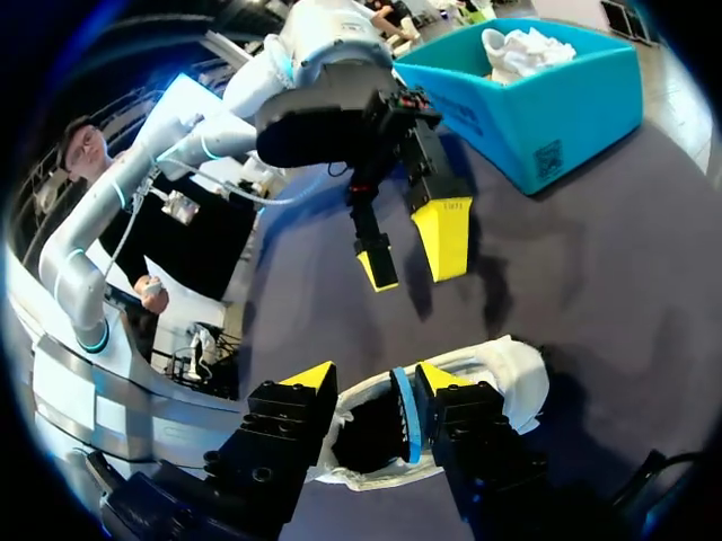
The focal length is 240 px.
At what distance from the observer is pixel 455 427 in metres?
0.065

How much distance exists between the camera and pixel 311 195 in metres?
0.580

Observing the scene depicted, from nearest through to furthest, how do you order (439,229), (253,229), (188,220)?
(439,229) < (188,220) < (253,229)

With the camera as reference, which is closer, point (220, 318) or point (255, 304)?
point (255, 304)

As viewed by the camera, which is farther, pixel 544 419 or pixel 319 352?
pixel 319 352

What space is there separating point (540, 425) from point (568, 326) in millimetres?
92

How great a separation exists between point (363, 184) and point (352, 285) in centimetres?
17.9

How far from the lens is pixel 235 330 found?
2.387 meters

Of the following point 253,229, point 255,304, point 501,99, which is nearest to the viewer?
point 501,99

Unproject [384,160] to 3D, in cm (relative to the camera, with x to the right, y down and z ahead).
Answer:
(0.5, -8.9, 16.6)

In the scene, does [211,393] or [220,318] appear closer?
[211,393]

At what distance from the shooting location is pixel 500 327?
201 mm

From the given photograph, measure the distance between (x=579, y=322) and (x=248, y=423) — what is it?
24.4cm

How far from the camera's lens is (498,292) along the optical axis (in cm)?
21.7

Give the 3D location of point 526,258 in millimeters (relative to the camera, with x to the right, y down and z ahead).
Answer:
(153, -19, 209)

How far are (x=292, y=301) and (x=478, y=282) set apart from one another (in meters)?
0.331

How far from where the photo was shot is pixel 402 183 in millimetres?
373

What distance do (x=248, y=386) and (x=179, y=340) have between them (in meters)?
2.524

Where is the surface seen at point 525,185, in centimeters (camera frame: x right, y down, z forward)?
(16.9, -10.5, 21.8)

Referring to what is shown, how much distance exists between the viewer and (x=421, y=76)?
0.849ft

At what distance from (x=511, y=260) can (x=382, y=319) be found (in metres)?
0.165

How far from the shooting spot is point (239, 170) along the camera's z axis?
3.678m

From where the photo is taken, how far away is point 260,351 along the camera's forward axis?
43.4 cm
